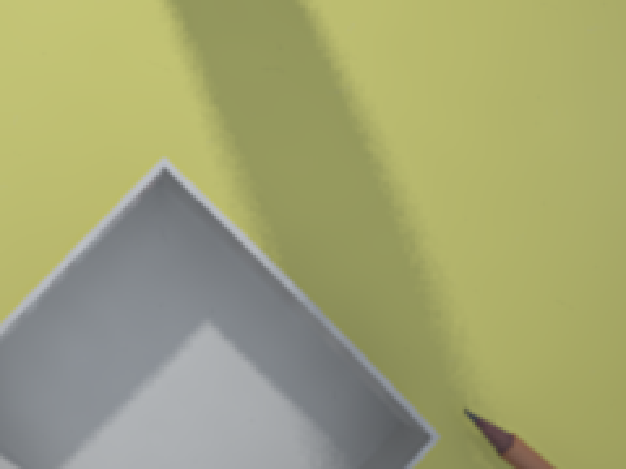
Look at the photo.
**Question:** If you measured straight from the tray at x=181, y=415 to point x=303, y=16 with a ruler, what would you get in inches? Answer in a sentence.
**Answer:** The distance from the tray at x=181, y=415 to point x=303, y=16 is 9.1 inches.

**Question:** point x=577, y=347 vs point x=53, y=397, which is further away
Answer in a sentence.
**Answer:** Out of point x=577, y=347 and point x=53, y=397, the one further from the camera is point x=577, y=347.

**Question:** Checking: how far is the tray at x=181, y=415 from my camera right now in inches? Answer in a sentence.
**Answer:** The distance between the lens and the tray at x=181, y=415 is 14.2 inches.

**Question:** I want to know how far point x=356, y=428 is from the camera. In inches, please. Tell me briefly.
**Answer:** The scene depth at point x=356, y=428 is 15.1 inches.

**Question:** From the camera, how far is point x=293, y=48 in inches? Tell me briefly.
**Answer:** The camera sees point x=293, y=48 at a depth of 15.5 inches.

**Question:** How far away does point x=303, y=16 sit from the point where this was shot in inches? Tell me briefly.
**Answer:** The camera sees point x=303, y=16 at a depth of 15.6 inches.

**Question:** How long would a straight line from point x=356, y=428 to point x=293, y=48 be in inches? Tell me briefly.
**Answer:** The distance separating point x=356, y=428 and point x=293, y=48 is roughly 8.4 inches.

